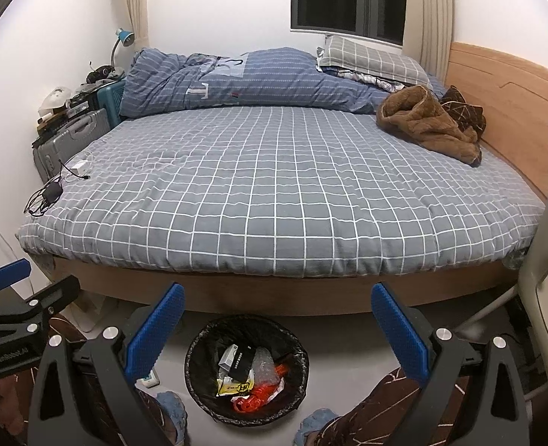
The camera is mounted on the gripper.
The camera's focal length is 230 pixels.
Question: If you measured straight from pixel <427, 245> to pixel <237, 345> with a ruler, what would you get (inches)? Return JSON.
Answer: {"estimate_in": 21.1}

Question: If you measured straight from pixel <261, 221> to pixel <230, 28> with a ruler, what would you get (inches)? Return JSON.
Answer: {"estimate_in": 55.2}

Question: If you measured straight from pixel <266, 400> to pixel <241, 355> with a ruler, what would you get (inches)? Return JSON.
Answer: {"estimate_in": 5.9}

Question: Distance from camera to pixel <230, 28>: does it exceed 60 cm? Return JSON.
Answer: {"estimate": true}

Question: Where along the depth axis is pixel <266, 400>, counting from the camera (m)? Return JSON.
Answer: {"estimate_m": 0.480}

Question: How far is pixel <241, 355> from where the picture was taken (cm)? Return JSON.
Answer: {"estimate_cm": 56.1}

